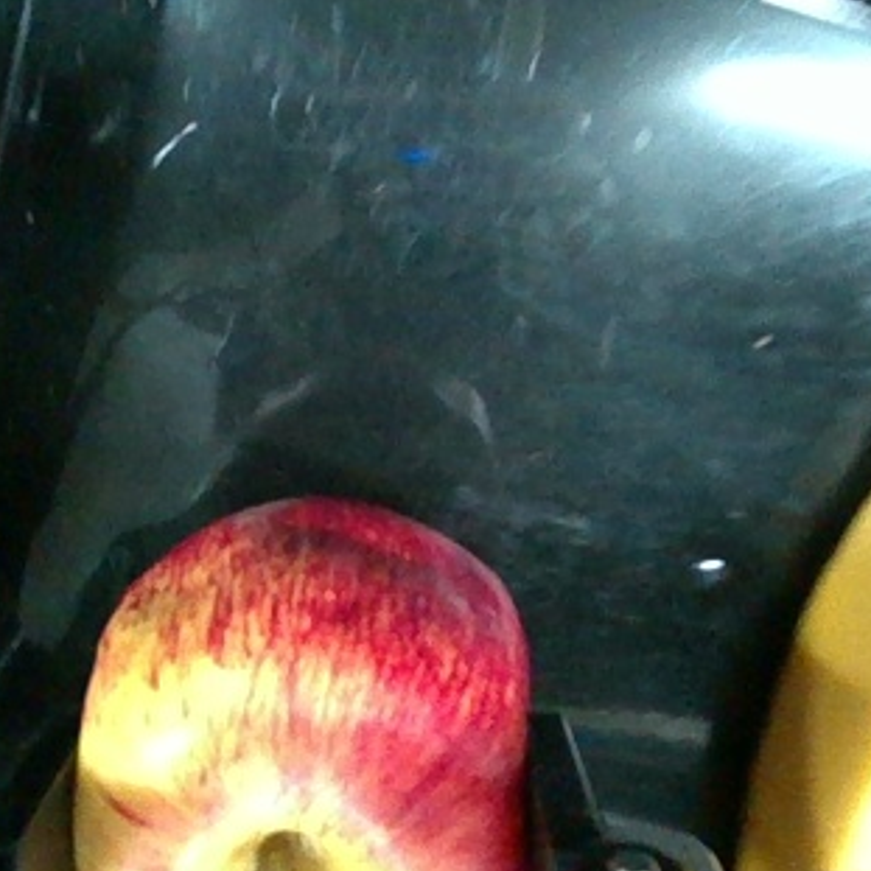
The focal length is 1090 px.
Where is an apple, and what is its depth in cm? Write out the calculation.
Pixel: (301, 847)
Edges: (79, 774), (522, 774)
Size in the image = 522 - 79 = 443 px
Real size: about 5.8 cm
Distance = focal length * real size / size in the image = 1090 * 5.8 / 443 = 14.3 cm
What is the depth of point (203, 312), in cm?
20.2
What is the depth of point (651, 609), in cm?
21.0
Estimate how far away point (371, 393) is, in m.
0.203
